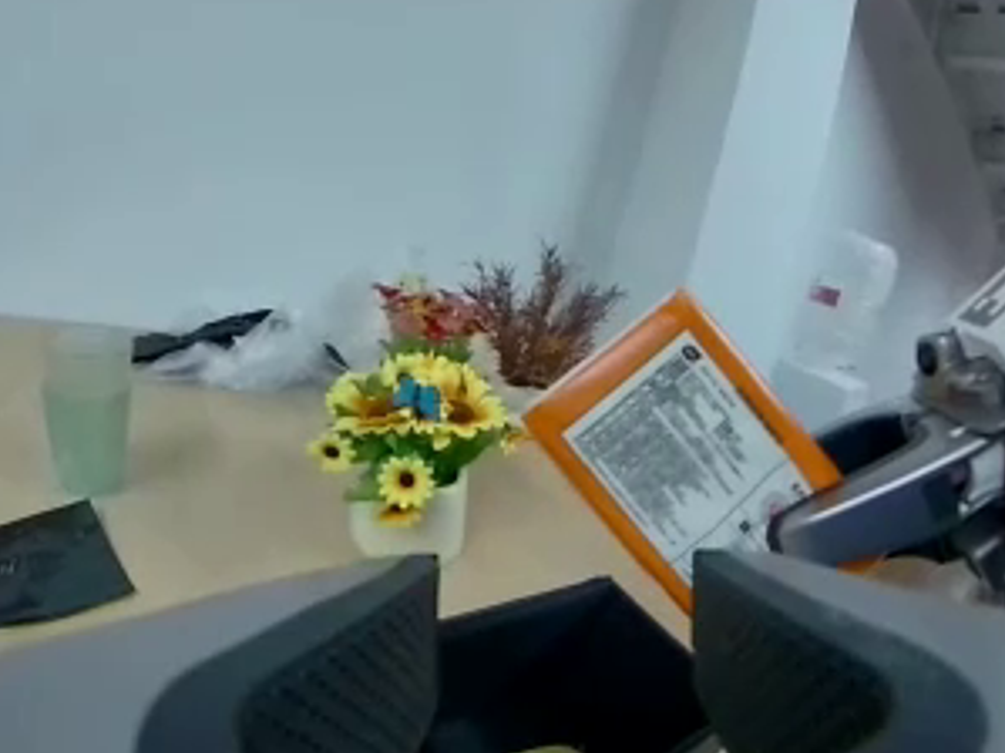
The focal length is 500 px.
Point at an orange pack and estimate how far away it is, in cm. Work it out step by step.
Pixel: (660, 431)
Endpoints: (603, 513), (759, 380)
Span in the image = sqrt((759 - 603)^2 + (513 - 380)^2) = 205 px
Real span ≈ 8.4 cm
Depth = focal length * real span / span in the image = 500 * 8.4 / 205 = 20.5 cm
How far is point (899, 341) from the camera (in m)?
3.147
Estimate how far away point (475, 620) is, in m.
0.265
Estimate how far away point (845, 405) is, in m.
1.556
